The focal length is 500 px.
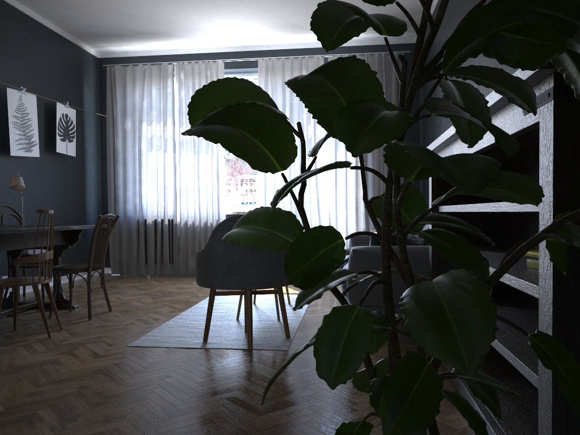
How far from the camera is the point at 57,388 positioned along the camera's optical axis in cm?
236

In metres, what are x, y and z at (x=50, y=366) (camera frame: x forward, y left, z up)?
(2.70, 1.29, -0.76)

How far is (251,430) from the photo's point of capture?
189 centimetres

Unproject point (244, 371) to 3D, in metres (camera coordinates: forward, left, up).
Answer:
(2.58, 0.23, -0.75)

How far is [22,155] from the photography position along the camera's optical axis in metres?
5.12

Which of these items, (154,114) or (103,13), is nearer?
(103,13)

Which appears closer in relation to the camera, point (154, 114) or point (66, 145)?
point (66, 145)

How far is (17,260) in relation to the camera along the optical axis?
3.20m

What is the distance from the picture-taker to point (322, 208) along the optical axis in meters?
6.30

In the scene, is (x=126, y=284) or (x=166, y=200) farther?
(x=166, y=200)

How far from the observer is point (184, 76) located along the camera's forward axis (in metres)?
6.49

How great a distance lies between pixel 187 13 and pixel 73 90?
73.1 inches

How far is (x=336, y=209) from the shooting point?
630cm

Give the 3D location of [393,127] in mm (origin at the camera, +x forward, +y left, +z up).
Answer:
(720, -149, 140)

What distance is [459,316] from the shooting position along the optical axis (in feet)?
2.06

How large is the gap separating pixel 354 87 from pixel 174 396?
1.81 m

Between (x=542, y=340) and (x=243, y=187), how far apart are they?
6.22 m

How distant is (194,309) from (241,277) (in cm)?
141

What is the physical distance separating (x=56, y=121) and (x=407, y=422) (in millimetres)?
5891

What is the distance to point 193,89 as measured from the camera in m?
6.48

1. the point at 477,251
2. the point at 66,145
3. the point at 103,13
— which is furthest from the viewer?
the point at 66,145

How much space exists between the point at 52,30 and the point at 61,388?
4889 mm

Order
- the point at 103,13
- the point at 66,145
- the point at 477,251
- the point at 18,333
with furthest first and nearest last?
the point at 66,145
the point at 103,13
the point at 18,333
the point at 477,251
